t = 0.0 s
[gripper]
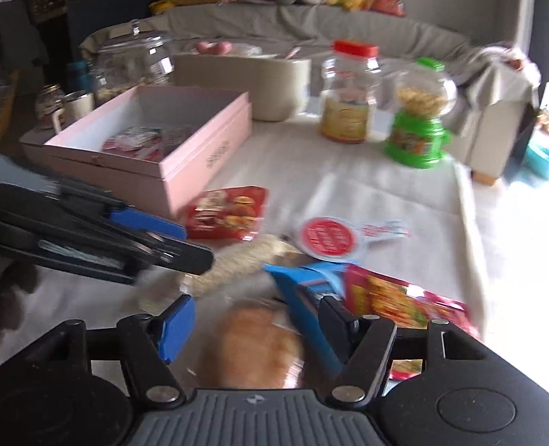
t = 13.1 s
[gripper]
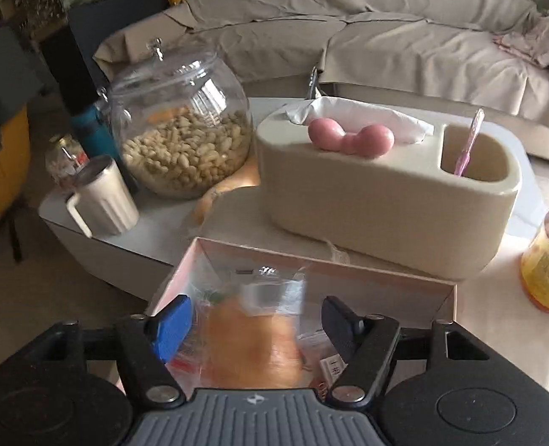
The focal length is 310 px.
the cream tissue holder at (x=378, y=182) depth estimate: 0.220 metres
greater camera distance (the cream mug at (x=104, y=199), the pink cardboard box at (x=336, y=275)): The cream mug
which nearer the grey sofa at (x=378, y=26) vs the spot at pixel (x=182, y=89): The spot at pixel (x=182, y=89)
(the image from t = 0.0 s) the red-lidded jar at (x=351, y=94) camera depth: 0.414 metres
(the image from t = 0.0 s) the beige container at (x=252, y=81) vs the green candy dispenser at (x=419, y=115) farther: The beige container
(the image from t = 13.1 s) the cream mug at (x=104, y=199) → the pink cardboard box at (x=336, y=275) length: 0.455 metres
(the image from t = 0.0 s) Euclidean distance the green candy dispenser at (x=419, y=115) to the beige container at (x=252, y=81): 0.253 metres
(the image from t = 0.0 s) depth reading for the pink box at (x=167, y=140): 0.414 metres
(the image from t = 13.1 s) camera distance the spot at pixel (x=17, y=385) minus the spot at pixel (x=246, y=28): -1.483 metres
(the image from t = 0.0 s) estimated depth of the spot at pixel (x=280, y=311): 0.200 metres
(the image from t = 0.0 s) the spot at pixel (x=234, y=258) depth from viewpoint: 0.257 metres
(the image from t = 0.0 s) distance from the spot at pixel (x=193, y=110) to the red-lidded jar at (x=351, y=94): 0.232 metres
